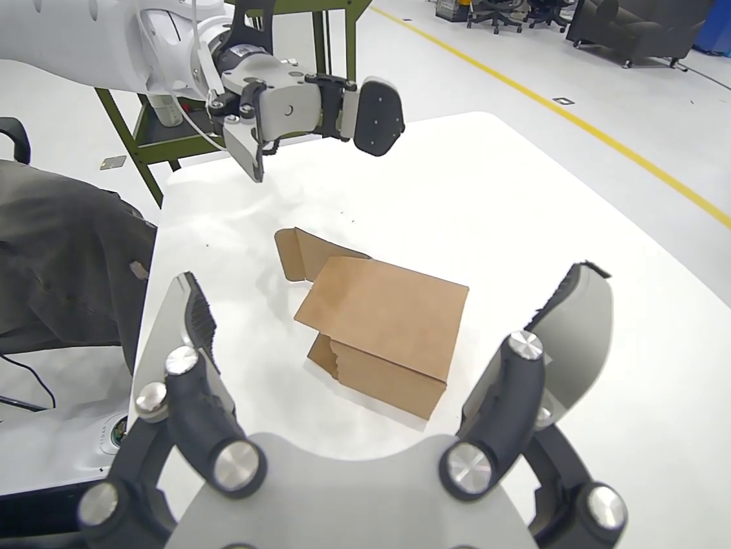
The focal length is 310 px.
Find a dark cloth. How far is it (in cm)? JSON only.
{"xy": [41, 261], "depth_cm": 42.7}
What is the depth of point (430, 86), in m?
2.377
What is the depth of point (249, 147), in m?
0.189
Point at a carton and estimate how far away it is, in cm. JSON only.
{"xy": [389, 311], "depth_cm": 22.9}
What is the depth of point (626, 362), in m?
0.269
